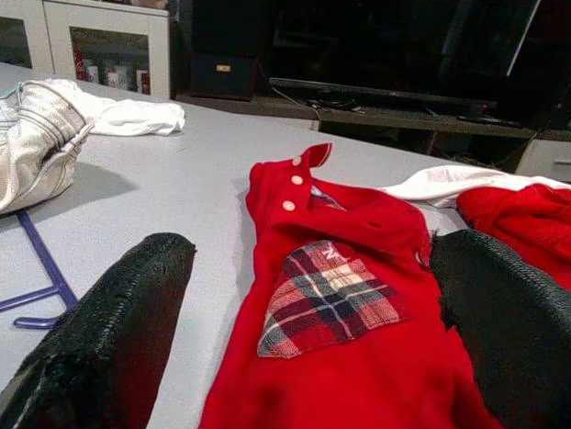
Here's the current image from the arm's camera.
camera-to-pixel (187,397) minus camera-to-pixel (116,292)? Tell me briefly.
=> 13.5 centimetres behind.
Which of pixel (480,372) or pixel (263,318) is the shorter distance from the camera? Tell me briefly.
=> Pixel (480,372) sits closer.
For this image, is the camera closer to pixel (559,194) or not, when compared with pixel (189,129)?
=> yes
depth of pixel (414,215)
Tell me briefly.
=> Its depth is about 28.6 centimetres.
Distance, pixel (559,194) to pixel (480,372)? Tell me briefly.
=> Around 41.1 centimetres, point to point.
